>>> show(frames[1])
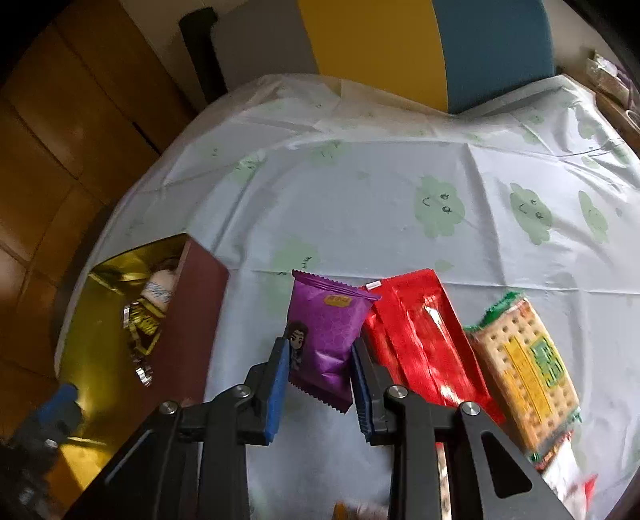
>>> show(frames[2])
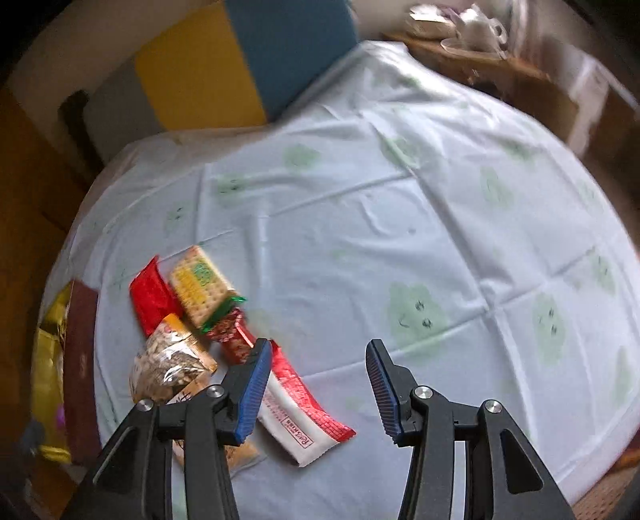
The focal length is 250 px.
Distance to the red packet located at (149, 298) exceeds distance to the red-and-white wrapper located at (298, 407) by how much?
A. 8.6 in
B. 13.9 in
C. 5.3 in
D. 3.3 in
D. 3.3 in
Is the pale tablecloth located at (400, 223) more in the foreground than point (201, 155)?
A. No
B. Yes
B. Yes
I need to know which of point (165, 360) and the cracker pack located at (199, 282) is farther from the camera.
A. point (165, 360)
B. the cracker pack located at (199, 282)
B. the cracker pack located at (199, 282)
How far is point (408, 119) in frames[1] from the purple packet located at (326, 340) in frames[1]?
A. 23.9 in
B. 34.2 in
A. 23.9 in
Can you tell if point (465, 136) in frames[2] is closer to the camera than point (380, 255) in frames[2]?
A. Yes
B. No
B. No
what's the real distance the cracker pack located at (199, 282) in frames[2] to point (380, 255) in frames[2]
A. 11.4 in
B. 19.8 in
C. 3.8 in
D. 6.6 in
D. 6.6 in
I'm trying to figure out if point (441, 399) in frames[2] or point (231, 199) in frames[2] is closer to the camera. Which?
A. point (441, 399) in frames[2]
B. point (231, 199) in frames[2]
A. point (441, 399) in frames[2]
